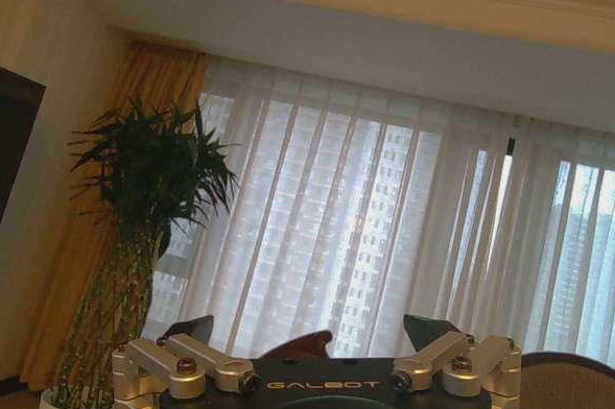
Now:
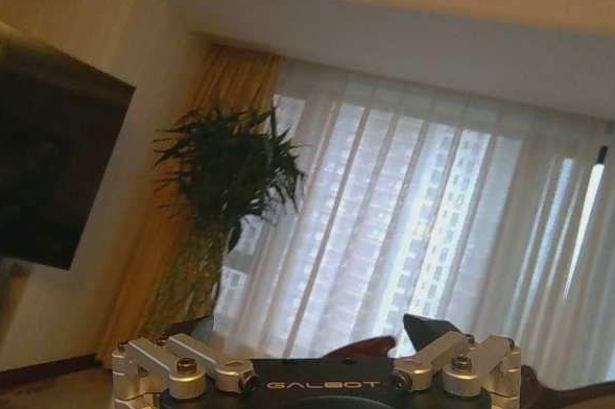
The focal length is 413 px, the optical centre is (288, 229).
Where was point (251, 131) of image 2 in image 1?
[175, 132]
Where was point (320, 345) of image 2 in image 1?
[262, 343]
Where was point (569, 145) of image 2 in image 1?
[482, 138]
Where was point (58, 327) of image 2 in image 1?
out of view
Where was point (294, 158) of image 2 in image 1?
[224, 157]
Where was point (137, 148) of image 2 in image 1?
[54, 152]
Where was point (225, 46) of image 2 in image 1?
[146, 42]
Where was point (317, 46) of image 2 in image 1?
[242, 43]
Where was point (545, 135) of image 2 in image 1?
[461, 128]
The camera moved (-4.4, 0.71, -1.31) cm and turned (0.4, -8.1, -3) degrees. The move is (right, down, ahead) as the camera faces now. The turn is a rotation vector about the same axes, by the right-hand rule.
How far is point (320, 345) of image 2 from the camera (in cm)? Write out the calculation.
Match in image 1: (262, 343)
Lens distortion: small
Without the rotation = (262, 343) rotated by (-0.4, 8.1, 3) degrees = (314, 346)
Disparity in x = 314 - 320 = -6 px, too small to triangulate
Depth by eye ≈ 246.8 cm
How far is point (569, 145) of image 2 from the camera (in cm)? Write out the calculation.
Match in image 1: (482, 138)
Lens distortion: small
Without the rotation = (482, 138) rotated by (-0.4, 8.1, 3) degrees = (563, 146)
Disparity in x = 563 - 569 = -6 px, too small to triangulate
Depth by eye ≈ 231.6 cm
